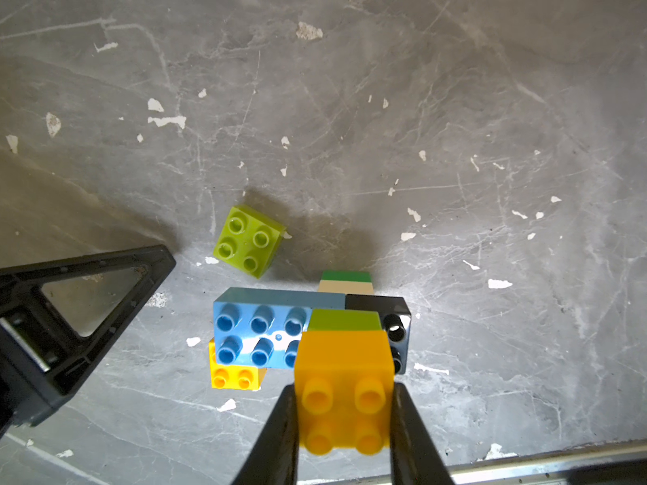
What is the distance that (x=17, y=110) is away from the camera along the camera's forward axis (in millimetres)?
183

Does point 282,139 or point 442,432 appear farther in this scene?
point 442,432

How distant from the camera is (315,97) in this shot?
0.169 meters

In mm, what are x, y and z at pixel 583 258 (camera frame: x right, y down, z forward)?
(179, 10, 175)

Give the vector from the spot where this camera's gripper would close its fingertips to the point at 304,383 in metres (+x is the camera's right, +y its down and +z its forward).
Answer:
(-0.012, -0.009, -0.009)

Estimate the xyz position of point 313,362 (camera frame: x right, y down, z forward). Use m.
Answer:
(-0.003, 0.036, 0.088)

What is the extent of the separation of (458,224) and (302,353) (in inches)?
5.39

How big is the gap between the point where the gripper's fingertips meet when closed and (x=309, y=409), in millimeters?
16

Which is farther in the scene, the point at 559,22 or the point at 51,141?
the point at 51,141

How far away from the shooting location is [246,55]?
0.549 feet

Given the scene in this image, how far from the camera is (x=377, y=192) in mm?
176

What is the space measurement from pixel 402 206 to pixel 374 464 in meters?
0.192

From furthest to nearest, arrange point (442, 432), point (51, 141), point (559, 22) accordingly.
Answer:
point (442, 432), point (51, 141), point (559, 22)

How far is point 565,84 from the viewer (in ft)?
0.516

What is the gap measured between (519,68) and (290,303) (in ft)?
0.613

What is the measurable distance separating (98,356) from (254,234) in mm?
97

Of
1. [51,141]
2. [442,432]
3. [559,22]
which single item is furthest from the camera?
[442,432]

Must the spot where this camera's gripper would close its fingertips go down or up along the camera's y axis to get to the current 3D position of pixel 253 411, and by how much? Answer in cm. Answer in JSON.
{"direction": "down", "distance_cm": 7.1}

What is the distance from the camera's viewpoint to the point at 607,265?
175mm

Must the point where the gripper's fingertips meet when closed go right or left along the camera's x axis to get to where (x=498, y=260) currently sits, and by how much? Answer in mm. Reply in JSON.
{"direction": "right", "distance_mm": 114}

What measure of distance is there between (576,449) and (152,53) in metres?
0.399

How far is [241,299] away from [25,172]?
175 millimetres

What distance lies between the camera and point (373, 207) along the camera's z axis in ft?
0.585

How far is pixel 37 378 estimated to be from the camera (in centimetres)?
12.8

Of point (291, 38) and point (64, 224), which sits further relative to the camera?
point (64, 224)

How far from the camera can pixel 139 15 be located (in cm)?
16.8

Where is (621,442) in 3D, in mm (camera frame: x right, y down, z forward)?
(233, 146, 197)
